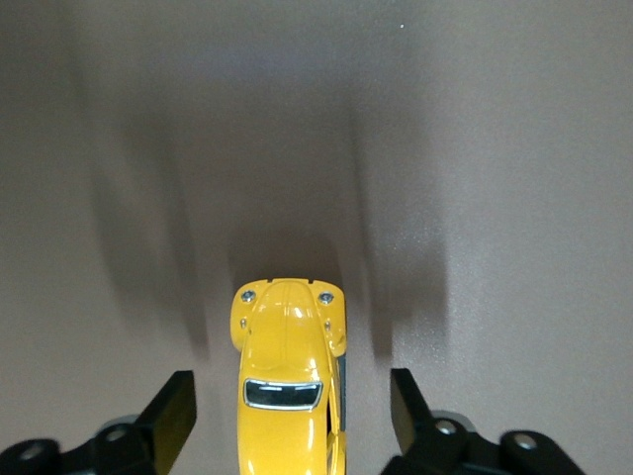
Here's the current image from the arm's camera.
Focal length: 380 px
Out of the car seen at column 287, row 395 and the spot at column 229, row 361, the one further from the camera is the spot at column 229, row 361.
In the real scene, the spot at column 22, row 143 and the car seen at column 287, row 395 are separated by 15.2 cm, point to point.
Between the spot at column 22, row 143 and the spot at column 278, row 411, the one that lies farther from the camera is the spot at column 22, row 143.
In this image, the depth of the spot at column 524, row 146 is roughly 14.6 cm.
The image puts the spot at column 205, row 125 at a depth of 15.4 cm.
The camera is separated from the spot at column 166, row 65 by 15.1 cm.
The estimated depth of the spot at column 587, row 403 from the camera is 16.1 cm.
